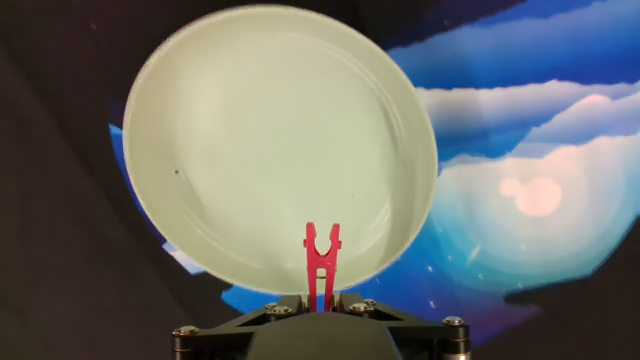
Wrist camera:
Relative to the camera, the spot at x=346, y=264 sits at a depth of 330mm.
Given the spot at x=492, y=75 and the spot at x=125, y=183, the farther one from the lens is the spot at x=125, y=183.
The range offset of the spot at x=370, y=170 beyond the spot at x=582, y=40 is 49mm.
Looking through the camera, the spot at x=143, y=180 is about 309mm away.
